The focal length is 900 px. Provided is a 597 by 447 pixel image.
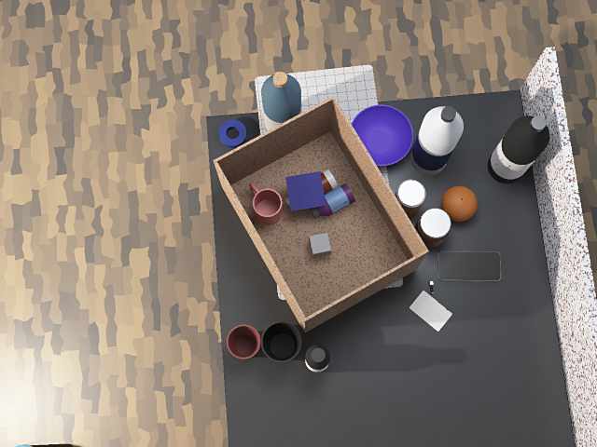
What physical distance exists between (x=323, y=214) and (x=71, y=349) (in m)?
1.184

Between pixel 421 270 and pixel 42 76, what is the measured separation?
64.90 inches

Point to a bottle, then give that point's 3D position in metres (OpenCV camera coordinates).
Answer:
(519,149), at (0.471, -0.158, 1.919)

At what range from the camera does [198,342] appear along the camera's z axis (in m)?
2.877

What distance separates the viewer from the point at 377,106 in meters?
2.138

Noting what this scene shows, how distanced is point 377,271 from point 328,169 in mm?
274

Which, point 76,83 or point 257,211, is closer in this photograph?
point 257,211

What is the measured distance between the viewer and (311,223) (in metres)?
2.124

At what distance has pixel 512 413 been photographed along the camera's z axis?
2.024m

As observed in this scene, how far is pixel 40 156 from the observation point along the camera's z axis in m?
3.022

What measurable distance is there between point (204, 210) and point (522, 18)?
129.2 centimetres

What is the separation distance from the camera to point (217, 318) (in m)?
2.894

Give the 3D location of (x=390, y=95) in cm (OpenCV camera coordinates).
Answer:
(31.4, -43.8, 306.3)

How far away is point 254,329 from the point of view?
1993 millimetres

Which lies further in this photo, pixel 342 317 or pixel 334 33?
pixel 334 33

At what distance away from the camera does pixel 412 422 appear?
2021 mm

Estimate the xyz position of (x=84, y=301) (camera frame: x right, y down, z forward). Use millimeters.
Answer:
(-694, 252, 2909)
